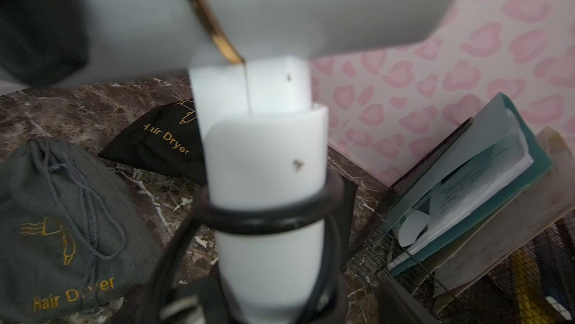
What is the current distance between the fingertips and the black pouch at (x=159, y=145), in m?
0.348 m
